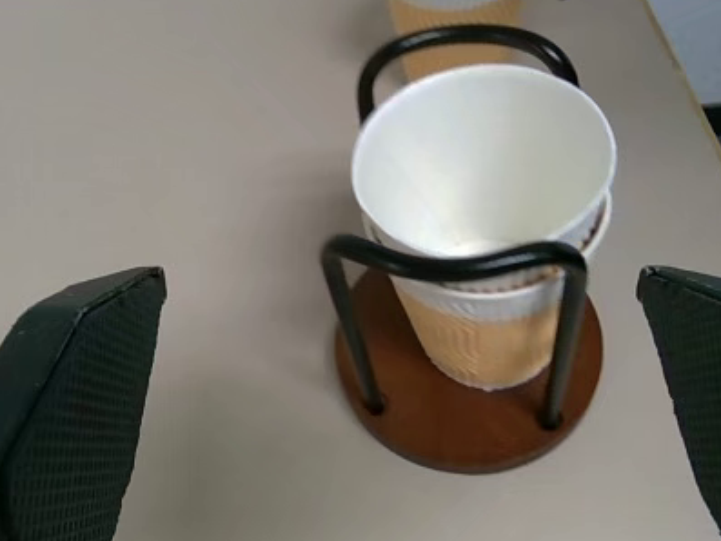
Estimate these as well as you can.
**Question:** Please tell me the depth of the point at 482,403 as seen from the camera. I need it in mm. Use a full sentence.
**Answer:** The range from the camera to the point at 482,403 is 270 millimeters.

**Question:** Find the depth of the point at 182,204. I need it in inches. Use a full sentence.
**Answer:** The point at 182,204 lies at roughly 13.8 inches from the camera.

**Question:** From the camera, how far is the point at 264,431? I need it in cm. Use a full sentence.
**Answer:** The point at 264,431 sits 28.2 centimeters from the camera.

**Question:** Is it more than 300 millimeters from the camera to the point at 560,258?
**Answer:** No

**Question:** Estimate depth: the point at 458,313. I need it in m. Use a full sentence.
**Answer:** Measured from the camera, the point at 458,313 is 0.214 meters away.

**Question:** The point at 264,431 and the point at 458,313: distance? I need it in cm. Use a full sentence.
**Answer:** The distance of the point at 264,431 from the point at 458,313 is about 10.8 centimeters.

